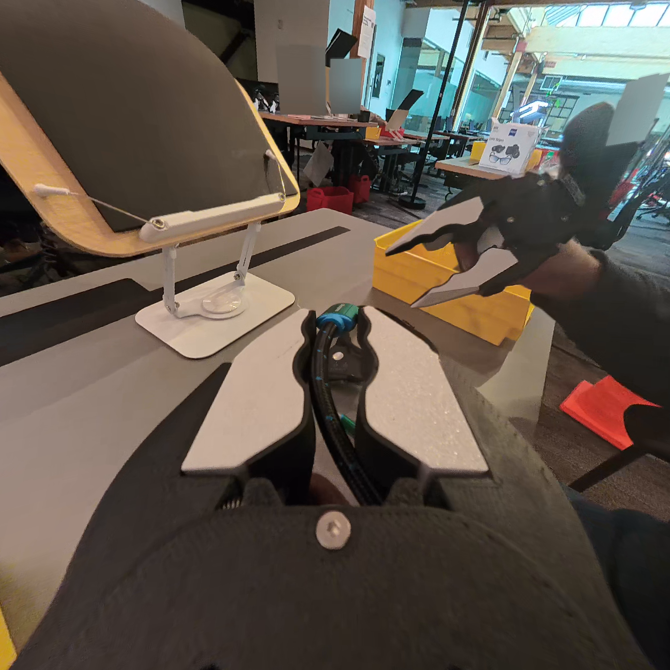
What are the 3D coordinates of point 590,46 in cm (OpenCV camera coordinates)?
(428.5, -484.2, 471.9)

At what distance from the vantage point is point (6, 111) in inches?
9.82

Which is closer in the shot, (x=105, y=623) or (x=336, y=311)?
(x=105, y=623)

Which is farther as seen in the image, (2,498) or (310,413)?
(2,498)

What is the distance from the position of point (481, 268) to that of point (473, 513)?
25.9 centimetres

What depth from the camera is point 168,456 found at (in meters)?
0.065

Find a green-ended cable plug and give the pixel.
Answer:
(339,314)

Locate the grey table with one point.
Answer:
(90, 391)

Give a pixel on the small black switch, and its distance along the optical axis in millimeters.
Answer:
[341,362], 373 millimeters

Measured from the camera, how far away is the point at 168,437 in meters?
0.069

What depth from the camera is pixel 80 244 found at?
266mm

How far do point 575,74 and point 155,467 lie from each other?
26.143ft

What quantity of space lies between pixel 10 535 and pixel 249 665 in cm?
33.8

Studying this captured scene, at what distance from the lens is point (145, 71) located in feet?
1.144

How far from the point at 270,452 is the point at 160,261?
0.659 metres

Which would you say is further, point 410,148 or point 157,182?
point 410,148

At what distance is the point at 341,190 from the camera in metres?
2.988

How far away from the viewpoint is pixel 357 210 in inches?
134.37

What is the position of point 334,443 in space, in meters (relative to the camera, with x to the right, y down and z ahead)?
(0.000, 0.035, 0.092)

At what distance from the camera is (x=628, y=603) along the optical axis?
0.708 feet
